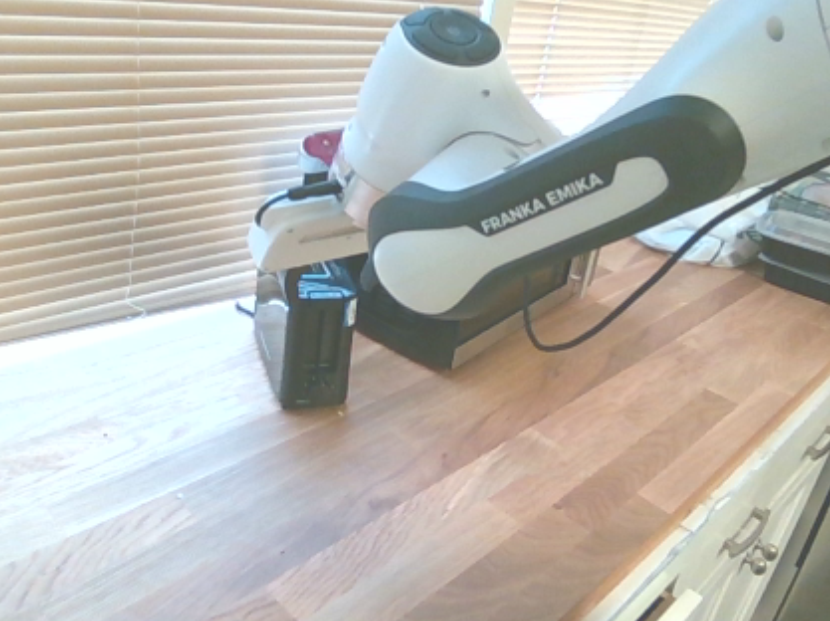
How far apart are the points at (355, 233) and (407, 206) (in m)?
0.198
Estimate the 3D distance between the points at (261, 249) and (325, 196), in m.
0.071
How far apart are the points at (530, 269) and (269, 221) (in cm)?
25.4
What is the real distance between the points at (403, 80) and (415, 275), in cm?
13.5
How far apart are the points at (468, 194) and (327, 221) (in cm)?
20.5
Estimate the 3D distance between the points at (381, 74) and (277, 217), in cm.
15.3
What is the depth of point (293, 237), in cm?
64.9
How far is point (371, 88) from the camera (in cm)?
55.9
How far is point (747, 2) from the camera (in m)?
0.391
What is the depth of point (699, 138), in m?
0.389
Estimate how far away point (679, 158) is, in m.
0.396
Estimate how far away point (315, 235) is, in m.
0.668
